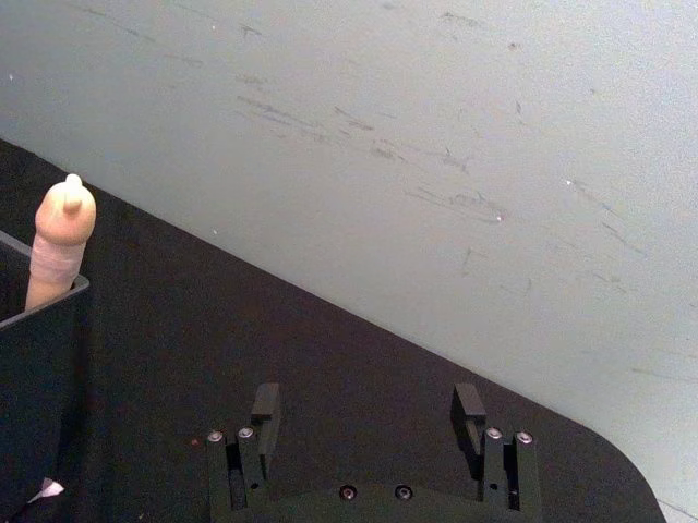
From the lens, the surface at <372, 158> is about 40.2 centimeters away.
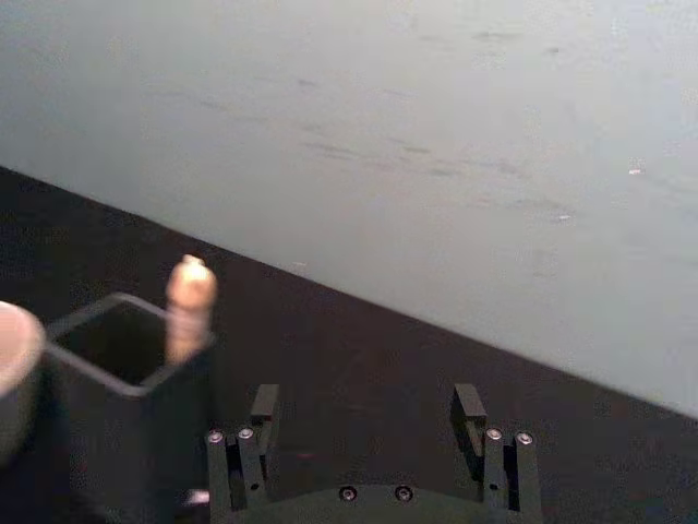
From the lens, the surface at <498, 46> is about 35.9 centimeters away.
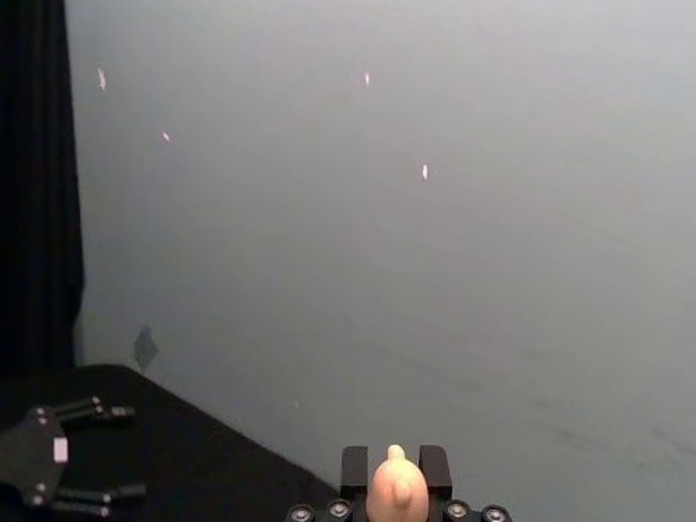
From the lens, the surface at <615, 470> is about 42.0 centimeters away.
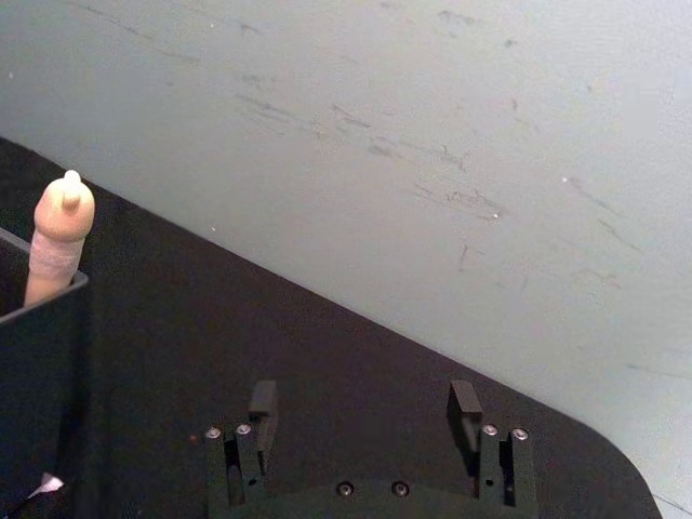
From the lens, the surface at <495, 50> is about 34.0 centimeters away.
